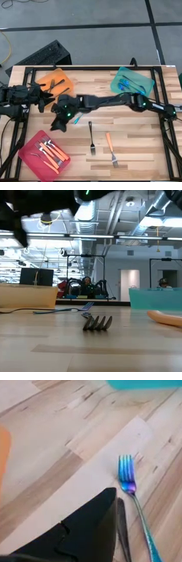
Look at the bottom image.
Please report the distance between the lens and the thin dark metal fork handle at (124, 546). (in centimeters) Round it.
=> 33 cm, roughly.
Judging from the image, how far is the point at (68, 486) from the thin dark metal fork handle at (124, 546)? (in centimeters) Round it.
=> Around 10 cm.
What's the camera depth reading for the point at (143, 437)? (in centimeters) Round it.
=> 45 cm or so.
Is it the case that the point at (68, 486) is closer to the camera than the point at (176, 471)?
=> yes
